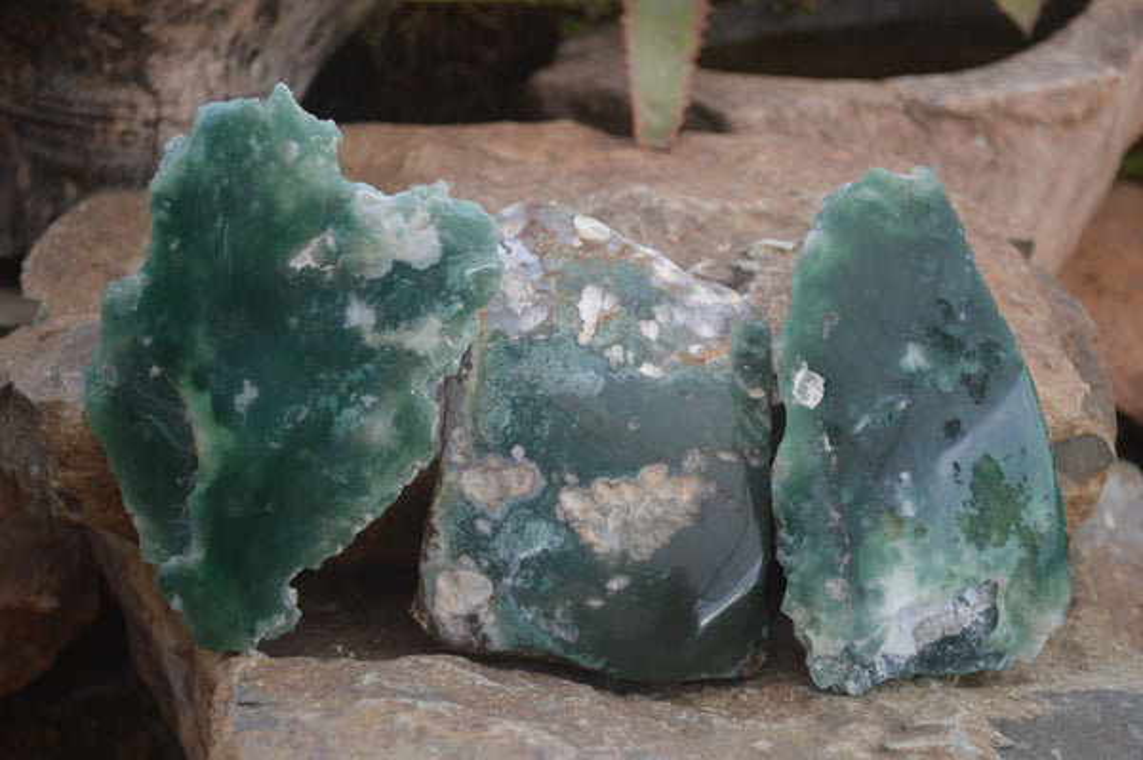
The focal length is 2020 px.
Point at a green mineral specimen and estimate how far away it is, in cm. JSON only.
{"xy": [275, 357], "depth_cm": 45.9}
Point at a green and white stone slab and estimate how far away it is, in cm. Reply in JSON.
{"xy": [602, 465], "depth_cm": 47.6}
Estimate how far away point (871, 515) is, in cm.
47.7
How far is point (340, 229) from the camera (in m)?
0.46
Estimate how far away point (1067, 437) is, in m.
0.53
